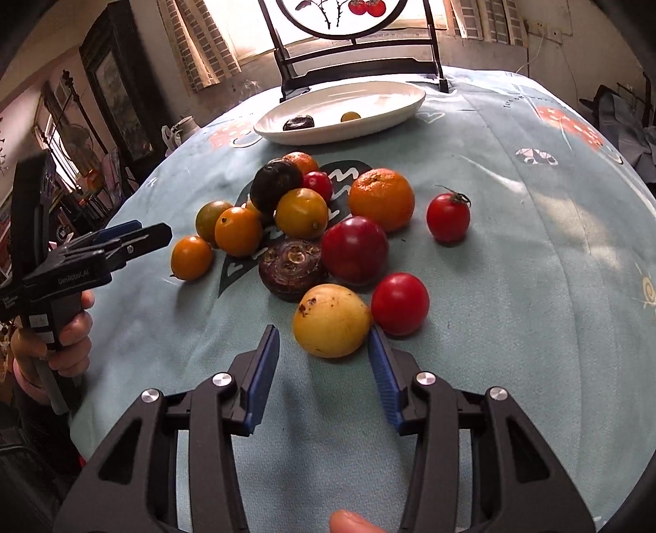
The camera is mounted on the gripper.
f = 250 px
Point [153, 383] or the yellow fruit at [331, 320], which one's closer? the yellow fruit at [331, 320]
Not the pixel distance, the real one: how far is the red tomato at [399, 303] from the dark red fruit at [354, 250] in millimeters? 38 mm
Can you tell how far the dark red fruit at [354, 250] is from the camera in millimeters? 132 mm
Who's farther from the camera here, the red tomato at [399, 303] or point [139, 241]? point [139, 241]
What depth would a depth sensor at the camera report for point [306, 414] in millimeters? 109 mm
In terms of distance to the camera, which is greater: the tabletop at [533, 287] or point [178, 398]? the tabletop at [533, 287]
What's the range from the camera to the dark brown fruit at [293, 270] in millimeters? 147 mm
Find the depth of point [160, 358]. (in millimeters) 152 mm
